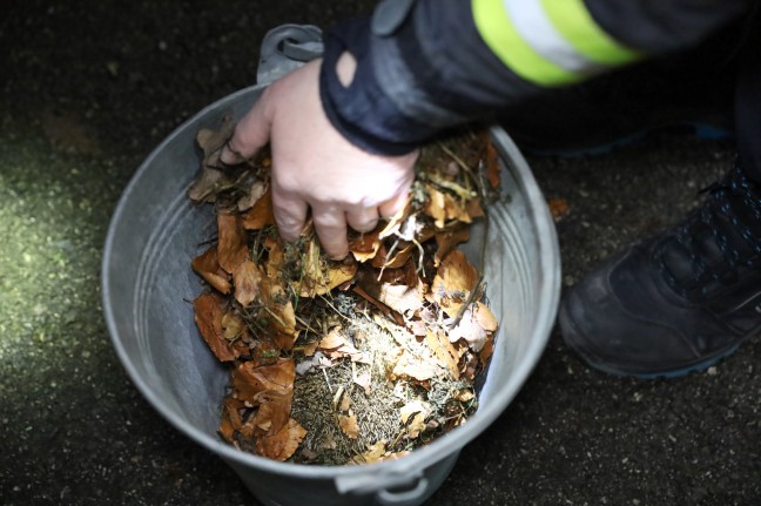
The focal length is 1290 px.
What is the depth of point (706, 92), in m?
1.161
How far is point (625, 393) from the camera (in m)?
1.151
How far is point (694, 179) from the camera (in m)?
1.236
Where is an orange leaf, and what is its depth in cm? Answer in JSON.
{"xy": [265, 395], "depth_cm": 102.4}
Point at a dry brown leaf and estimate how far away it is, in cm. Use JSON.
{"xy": [211, 164], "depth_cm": 98.3}
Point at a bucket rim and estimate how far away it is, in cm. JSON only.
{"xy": [418, 454], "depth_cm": 83.7}
